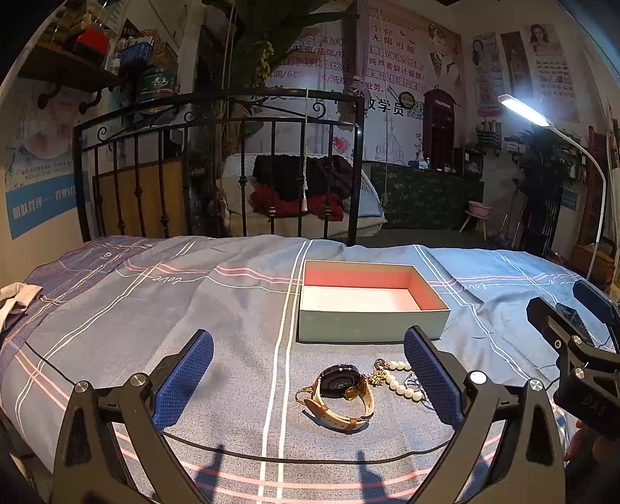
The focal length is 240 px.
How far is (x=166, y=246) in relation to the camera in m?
0.525

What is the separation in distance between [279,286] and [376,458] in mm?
313

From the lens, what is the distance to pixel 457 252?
57.9 cm

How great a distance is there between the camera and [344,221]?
4.905 feet

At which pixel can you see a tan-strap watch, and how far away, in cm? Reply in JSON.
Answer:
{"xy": [341, 394], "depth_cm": 20.5}

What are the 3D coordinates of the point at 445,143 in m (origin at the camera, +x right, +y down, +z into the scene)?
(1.855, -1.616, 2.588)

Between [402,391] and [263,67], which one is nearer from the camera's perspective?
[402,391]

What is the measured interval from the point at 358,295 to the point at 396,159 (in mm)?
2826

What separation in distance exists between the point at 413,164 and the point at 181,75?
9.187 ft

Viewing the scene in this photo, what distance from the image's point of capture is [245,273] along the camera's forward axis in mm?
421

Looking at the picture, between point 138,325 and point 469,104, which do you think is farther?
point 469,104

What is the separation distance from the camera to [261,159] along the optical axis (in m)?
1.568

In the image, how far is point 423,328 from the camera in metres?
0.276

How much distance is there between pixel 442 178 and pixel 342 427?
118.17 inches

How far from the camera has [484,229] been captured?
2389 mm

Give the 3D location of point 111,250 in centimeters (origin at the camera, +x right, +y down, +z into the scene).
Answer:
(-58.1, -3.1, 51.8)

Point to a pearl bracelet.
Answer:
[399, 378]

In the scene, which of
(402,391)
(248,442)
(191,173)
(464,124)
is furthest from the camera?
(464,124)

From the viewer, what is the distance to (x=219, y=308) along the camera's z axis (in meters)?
0.323
